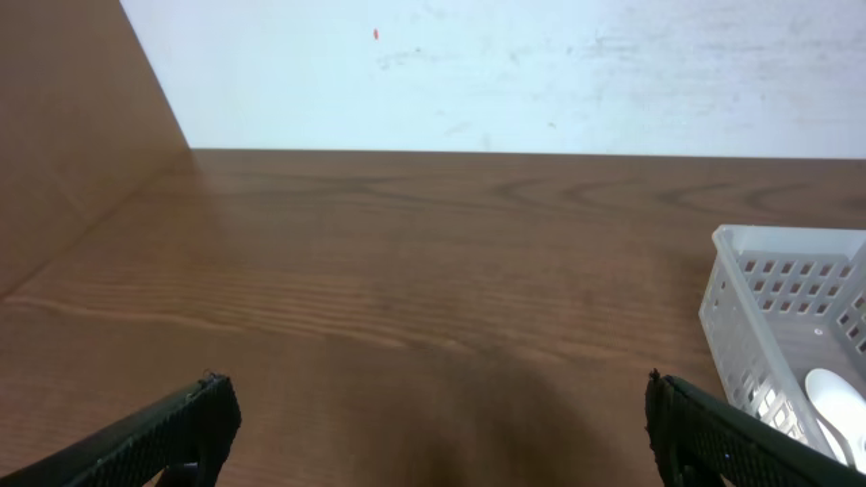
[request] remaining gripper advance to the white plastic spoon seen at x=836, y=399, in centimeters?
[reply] Around 15.1 centimeters forward.
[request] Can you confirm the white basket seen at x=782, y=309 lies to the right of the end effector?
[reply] Yes.
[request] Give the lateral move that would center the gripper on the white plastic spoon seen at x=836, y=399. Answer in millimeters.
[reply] 275 millimeters right, approximately.
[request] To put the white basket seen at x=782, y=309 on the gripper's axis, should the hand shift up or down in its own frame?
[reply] You'd move down.
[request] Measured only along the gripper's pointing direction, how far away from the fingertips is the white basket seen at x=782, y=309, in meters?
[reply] 0.235 meters forward.
